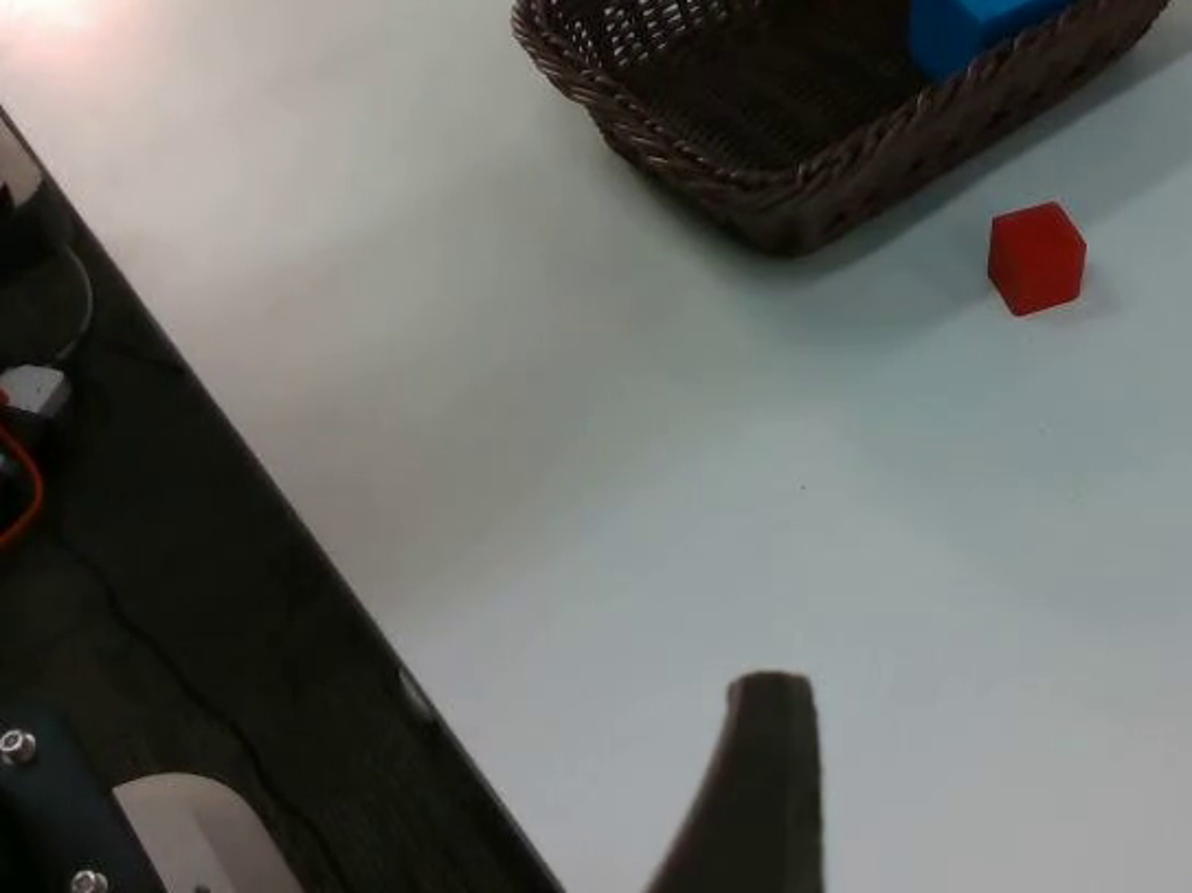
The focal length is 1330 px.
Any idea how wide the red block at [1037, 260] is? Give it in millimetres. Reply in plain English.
My estimate is 40 mm.
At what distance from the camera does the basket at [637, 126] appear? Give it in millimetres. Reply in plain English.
Looks like 530 mm.
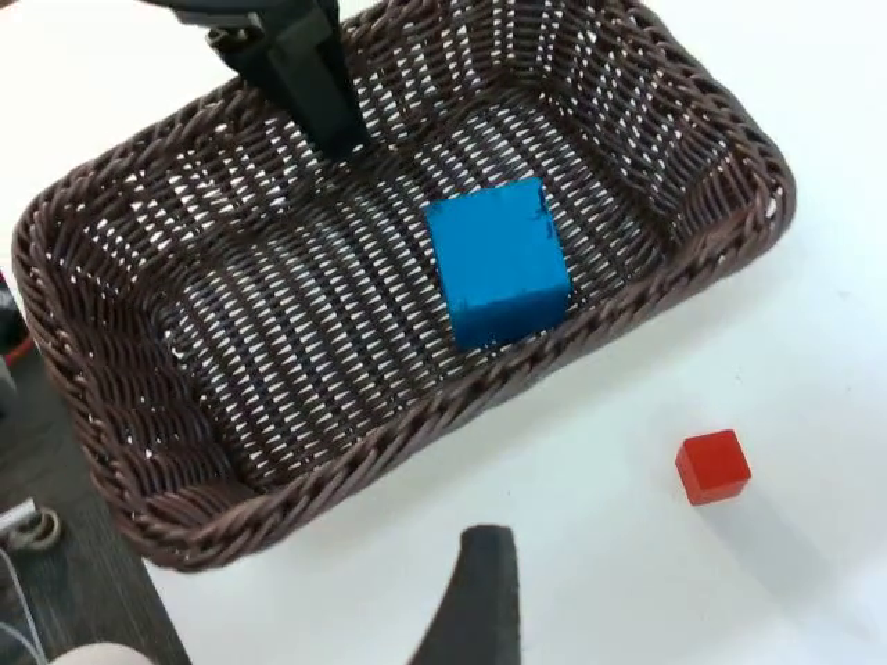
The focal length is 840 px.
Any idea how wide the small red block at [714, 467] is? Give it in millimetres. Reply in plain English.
My estimate is 37 mm.
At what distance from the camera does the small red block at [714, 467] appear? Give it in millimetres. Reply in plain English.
Looks like 447 mm.
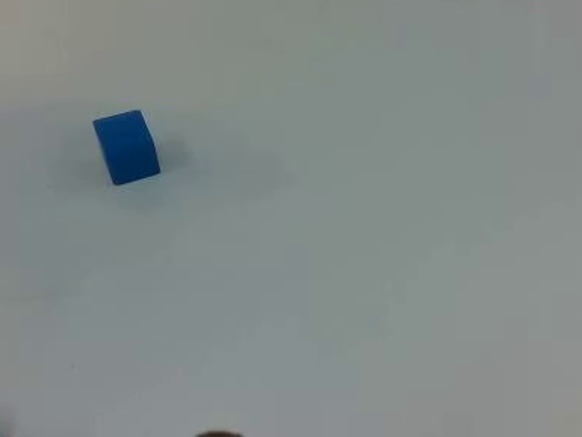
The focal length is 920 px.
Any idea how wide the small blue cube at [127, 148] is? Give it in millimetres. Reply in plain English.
My estimate is 30 mm.
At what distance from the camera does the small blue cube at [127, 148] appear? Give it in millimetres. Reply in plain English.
Looks like 526 mm.
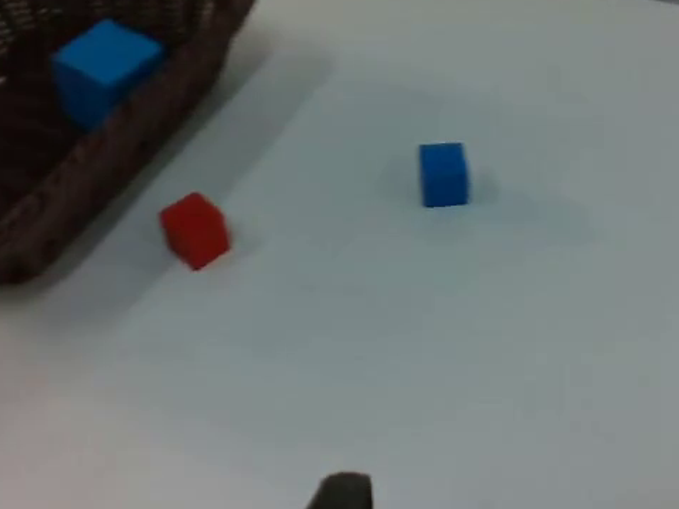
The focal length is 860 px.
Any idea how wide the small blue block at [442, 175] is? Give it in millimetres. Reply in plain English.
My estimate is 31 mm.
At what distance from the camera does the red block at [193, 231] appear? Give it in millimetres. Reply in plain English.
Looks like 500 mm.
